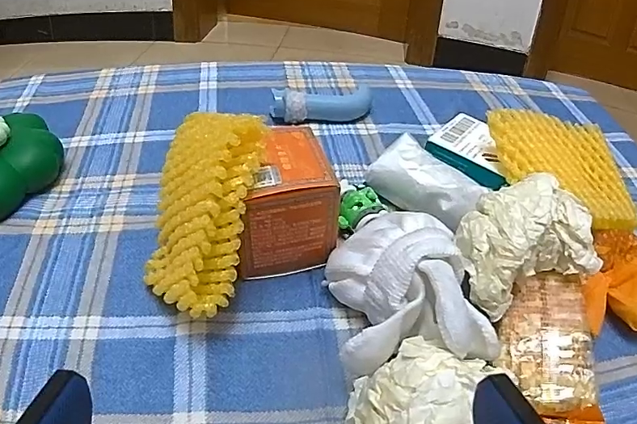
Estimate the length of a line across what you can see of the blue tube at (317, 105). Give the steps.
Physical size ≈ 6.7 cm
Edges: (272, 106), (371, 105)
Size in the image = √((371 − 272)² + (106 − 105)²) = 99 px
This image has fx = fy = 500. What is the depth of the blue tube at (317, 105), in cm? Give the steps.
Depth = focal length × physical size ÷ size in the image = 500 × 6.7 ÷ 99 = 33.8 cm
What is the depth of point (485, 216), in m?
0.187
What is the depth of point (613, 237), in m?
0.219
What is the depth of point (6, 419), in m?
0.166
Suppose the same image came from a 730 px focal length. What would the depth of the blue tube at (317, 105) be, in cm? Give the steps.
Depth = focal length × physical size ÷ size in the image = 730 × 6.7 ÷ 99 = 49.4 cm
